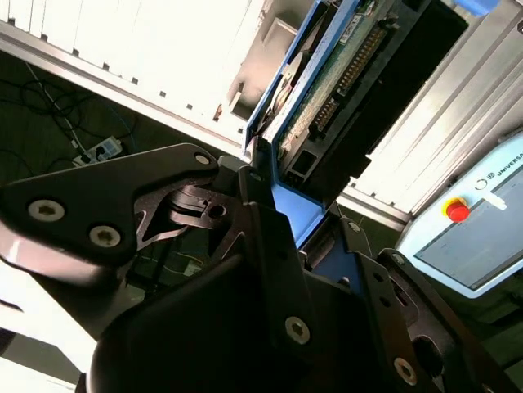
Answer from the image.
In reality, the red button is 0.028 m wide.
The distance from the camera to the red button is 0.479 m.
